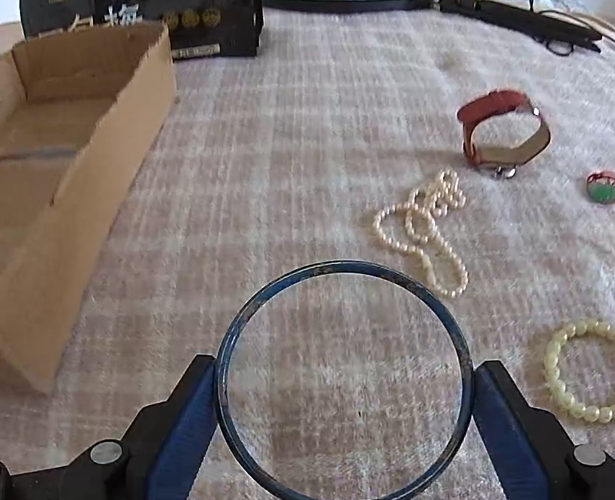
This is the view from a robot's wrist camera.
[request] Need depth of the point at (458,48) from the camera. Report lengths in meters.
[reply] Roughly 0.40m.
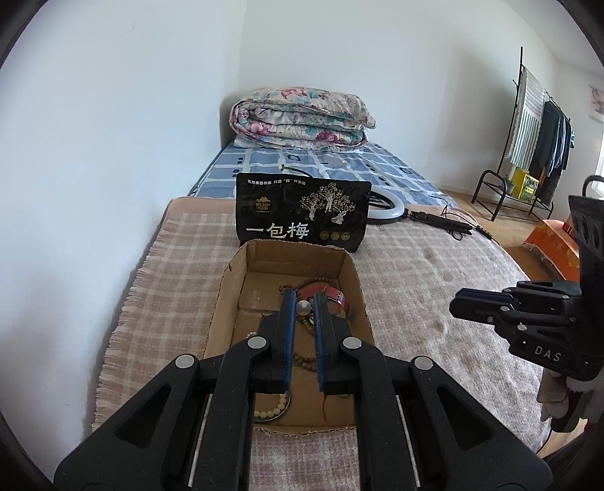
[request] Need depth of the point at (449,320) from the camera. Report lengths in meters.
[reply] Roughly 0.33m.
